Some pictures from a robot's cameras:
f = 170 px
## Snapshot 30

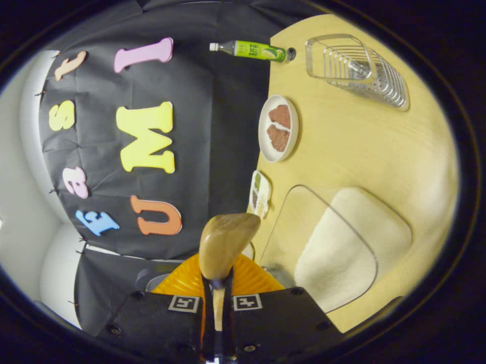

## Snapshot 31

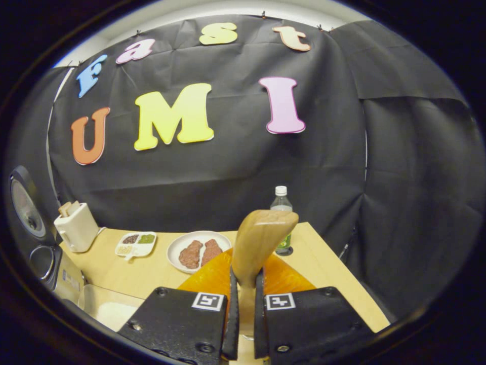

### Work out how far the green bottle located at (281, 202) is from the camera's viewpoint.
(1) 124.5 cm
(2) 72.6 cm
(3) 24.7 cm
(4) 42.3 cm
(4) 42.3 cm

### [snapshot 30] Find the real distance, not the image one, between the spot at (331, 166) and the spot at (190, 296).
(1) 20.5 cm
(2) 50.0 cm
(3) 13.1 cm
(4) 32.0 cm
(4) 32.0 cm

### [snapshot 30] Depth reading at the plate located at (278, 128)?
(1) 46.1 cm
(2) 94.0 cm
(1) 46.1 cm

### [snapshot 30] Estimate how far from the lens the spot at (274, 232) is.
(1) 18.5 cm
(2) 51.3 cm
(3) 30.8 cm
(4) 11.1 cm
(2) 51.3 cm

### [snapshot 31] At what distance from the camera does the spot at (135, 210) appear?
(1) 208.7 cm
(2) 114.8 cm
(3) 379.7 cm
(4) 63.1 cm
(4) 63.1 cm

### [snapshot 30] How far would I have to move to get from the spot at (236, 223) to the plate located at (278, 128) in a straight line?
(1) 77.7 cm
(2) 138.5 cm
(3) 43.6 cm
(3) 43.6 cm

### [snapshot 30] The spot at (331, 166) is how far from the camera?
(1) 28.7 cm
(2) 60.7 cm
(1) 28.7 cm

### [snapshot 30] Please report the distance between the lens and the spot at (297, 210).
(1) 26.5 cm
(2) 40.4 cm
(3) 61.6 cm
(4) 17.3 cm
(2) 40.4 cm

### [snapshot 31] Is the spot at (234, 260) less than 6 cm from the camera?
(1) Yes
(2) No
(2) No

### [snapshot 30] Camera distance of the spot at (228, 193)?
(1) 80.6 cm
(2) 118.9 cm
(1) 80.6 cm

